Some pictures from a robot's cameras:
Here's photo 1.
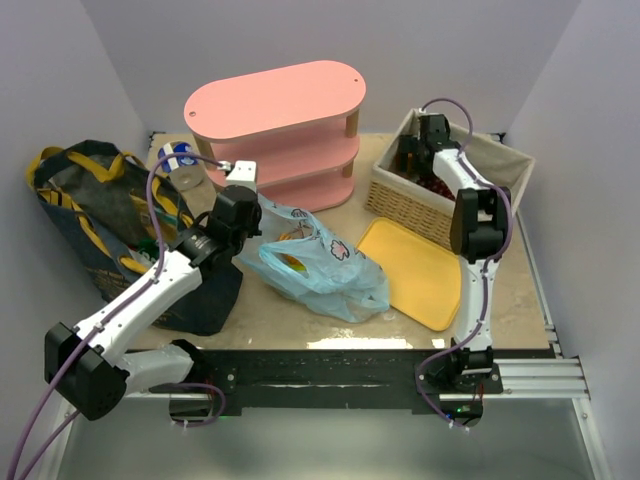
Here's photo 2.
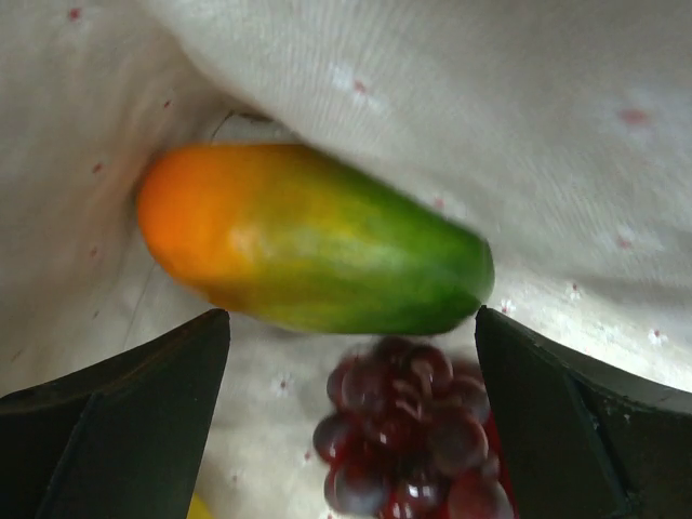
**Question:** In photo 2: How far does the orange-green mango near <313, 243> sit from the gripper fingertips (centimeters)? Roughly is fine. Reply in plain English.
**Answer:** Distance from the fingertips to the orange-green mango near <313, 243>: 4 centimetres.

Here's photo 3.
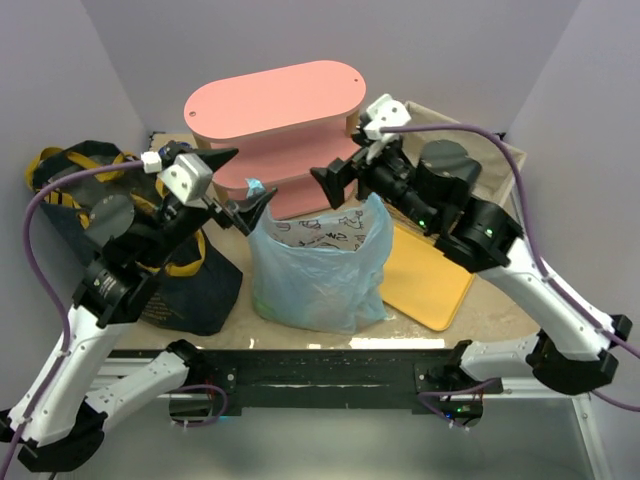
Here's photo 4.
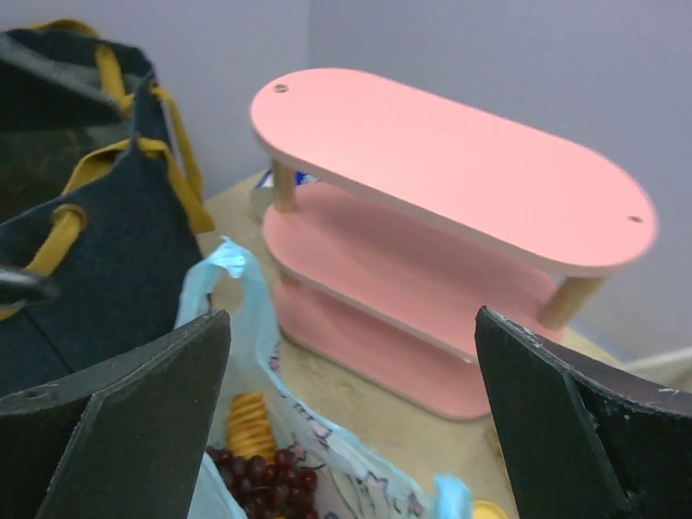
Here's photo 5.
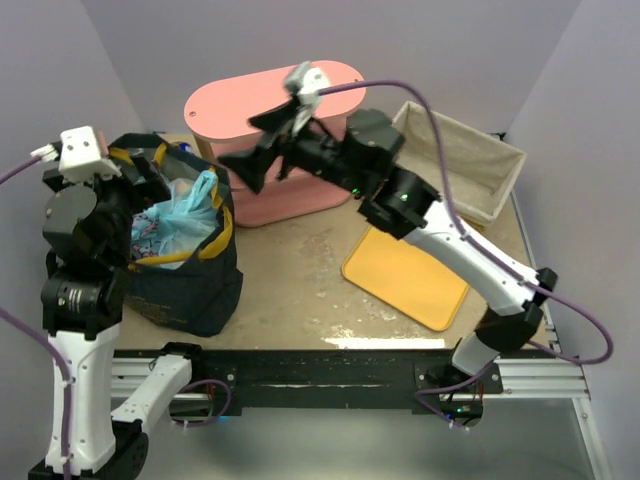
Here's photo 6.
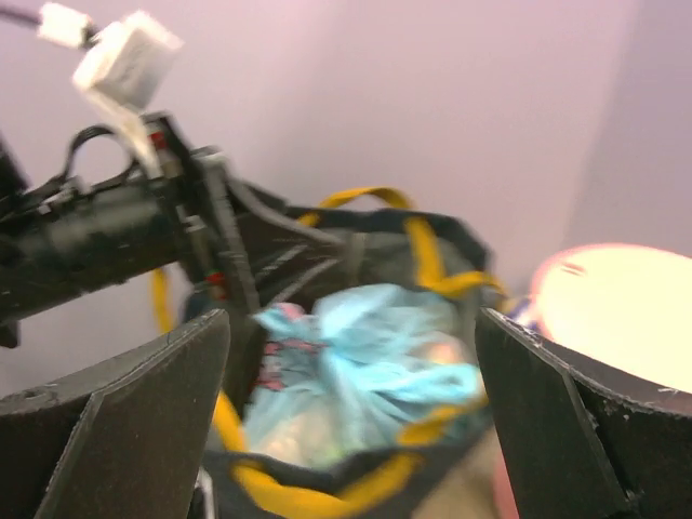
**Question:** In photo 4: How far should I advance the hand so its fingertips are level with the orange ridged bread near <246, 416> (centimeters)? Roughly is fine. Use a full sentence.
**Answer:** For the fingertips to be even with the orange ridged bread near <246, 416>, the arm must advance 11 centimetres.

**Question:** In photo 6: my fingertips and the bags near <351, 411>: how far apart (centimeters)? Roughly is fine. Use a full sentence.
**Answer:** The gap between the jaw tips and the bags near <351, 411> is about 26 centimetres.

